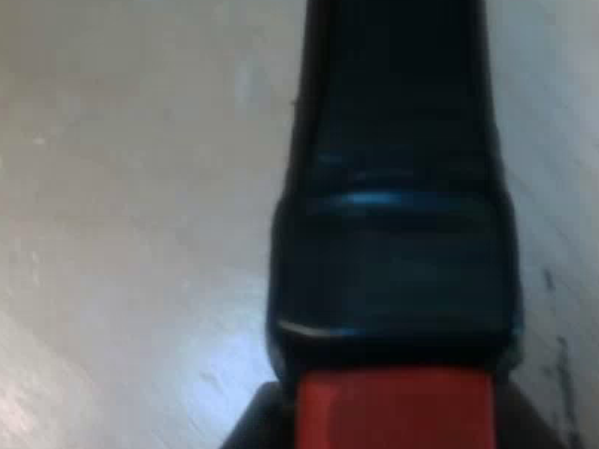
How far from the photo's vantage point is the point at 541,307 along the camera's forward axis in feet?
0.523

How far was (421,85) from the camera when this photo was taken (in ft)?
0.362

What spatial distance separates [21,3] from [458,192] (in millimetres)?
108

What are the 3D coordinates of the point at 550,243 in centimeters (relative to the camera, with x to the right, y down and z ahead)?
(4.6, 0.3, 16.2)

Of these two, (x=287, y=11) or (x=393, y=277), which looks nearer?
(x=393, y=277)

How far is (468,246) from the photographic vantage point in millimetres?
100

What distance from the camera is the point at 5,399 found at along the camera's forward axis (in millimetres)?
160

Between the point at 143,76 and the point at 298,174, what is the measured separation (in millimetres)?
77

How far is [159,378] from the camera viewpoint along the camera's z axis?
159mm

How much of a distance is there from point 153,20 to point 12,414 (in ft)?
0.248

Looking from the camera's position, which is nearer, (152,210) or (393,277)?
(393,277)

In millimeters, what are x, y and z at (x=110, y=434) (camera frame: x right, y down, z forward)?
(-32, 36, 157)

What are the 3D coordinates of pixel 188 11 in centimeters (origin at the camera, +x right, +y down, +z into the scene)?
(-2.1, -4.0, 17.6)

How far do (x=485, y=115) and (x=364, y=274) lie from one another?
0.029 meters

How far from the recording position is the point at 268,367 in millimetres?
158

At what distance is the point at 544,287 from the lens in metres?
0.160

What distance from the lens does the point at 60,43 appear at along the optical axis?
17.5cm

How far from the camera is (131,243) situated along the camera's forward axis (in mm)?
165

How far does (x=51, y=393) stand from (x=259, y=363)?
1.40 inches

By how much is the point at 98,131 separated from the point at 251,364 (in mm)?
51
